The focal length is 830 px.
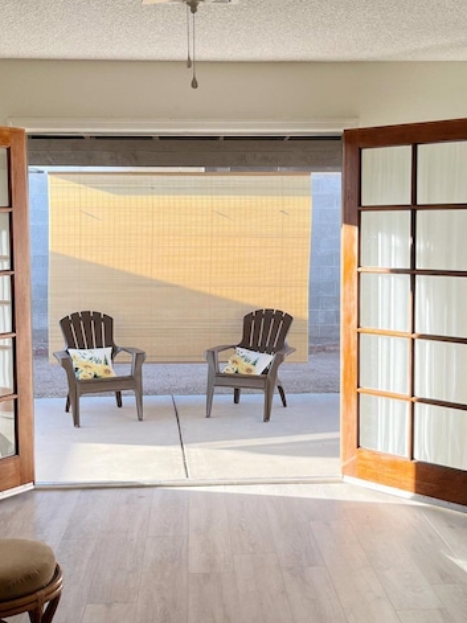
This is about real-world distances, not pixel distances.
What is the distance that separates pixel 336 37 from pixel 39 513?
296 cm

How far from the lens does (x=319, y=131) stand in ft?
16.1

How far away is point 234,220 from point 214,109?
3.34 m

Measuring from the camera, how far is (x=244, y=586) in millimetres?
3510

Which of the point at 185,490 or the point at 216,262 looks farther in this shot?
the point at 216,262

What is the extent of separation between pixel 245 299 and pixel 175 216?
1.08 meters

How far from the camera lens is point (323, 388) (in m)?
8.15

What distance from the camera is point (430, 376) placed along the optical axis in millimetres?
4553

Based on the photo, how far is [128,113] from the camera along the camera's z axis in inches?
192

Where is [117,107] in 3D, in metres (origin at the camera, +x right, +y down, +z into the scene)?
(-0.69, -1.21, 4.88)

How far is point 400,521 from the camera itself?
14.0ft

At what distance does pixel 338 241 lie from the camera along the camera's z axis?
30.0 ft

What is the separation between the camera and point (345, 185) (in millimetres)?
4790

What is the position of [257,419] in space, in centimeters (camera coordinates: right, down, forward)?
(20, 90, 692)

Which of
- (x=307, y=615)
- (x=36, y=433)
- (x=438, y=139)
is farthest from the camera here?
(x=36, y=433)

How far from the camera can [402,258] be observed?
15.1ft

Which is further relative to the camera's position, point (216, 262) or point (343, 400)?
point (216, 262)

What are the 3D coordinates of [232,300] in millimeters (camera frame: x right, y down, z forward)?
(-12, -107, 8207)

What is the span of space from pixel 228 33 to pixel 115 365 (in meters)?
4.16

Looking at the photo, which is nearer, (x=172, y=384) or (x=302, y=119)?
(x=302, y=119)

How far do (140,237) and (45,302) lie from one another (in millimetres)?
1604

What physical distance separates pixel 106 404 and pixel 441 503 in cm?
390

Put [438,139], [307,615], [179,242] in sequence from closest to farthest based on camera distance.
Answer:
[307,615] → [438,139] → [179,242]
